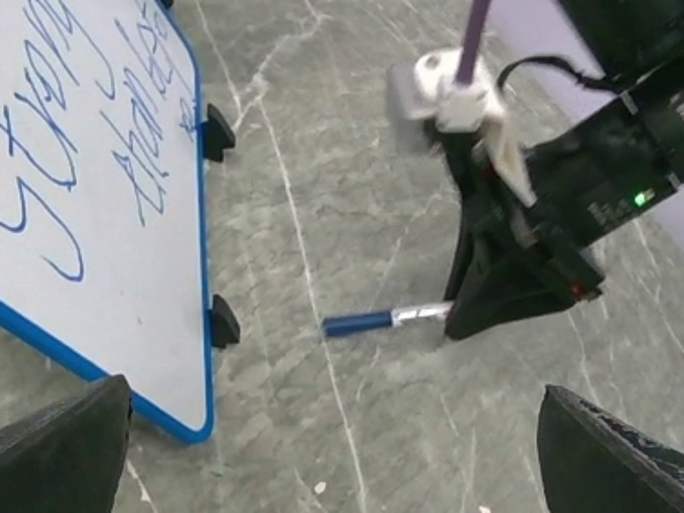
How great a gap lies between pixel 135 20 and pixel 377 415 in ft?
0.894

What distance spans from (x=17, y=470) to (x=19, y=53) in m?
0.242

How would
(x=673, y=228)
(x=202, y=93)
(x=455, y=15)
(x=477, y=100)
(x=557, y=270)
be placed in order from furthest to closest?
1. (x=455, y=15)
2. (x=673, y=228)
3. (x=202, y=93)
4. (x=557, y=270)
5. (x=477, y=100)

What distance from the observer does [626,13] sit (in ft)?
1.024

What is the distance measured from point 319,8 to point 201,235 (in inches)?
13.79

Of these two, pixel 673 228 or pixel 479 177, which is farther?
pixel 673 228

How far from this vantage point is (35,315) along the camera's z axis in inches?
9.74

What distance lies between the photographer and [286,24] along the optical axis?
0.640m

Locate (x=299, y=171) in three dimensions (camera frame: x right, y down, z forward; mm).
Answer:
(-31, -61, 526)

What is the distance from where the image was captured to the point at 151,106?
410 mm

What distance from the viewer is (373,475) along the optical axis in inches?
15.46

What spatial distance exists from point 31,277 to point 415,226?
33.8cm

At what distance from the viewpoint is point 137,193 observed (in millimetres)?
355

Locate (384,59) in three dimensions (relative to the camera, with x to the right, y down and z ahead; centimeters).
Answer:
(4.0, -18.3, 67.9)

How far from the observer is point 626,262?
2.142 feet

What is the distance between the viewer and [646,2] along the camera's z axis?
0.306 m

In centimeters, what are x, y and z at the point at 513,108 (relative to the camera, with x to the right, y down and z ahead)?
(17.6, -15.1, 73.7)

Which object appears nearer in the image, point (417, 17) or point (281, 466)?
point (281, 466)

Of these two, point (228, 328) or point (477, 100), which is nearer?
point (477, 100)

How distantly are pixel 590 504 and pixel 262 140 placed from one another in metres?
0.447

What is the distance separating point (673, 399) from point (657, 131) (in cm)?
31.5

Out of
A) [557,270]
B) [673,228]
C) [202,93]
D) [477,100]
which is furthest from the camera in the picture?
[673,228]

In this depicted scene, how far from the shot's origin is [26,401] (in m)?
0.336
